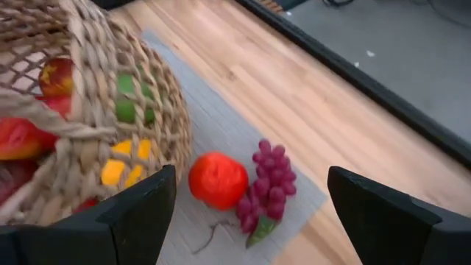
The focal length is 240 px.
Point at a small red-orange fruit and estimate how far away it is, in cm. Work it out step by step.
Location: (218, 179)
Edge pixels: (192, 165), (244, 195)
Apparent size = sqrt((244 - 192)^2 + (195 - 165)^2) = 60 px
Actual size ≈ 7.3 cm
Depth = focal length * actual size / apparent size = 240 * 7.3 / 60 = 29.2 cm
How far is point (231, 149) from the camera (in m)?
0.375
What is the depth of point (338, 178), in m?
0.098
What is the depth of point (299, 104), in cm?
42.6
